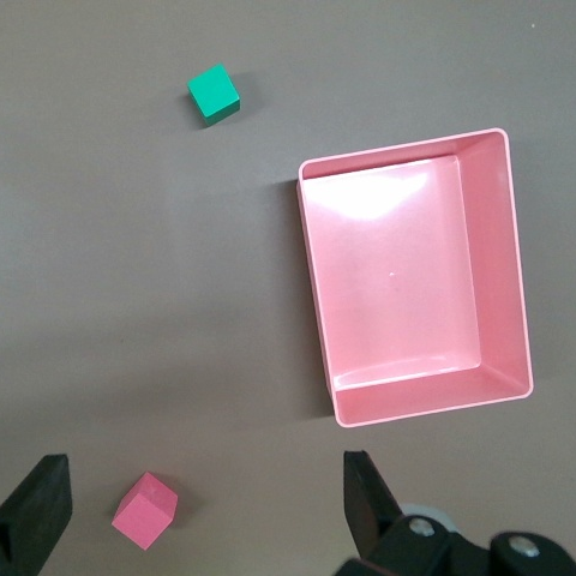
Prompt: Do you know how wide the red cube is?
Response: 2.7 inches.

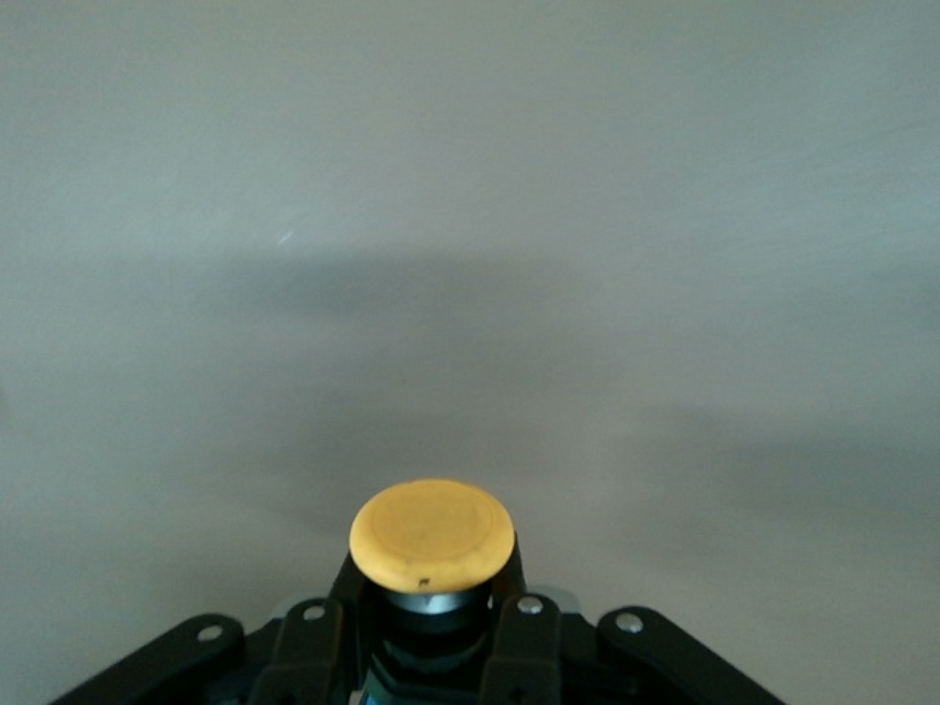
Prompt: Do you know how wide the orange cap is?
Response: 1.5 inches.

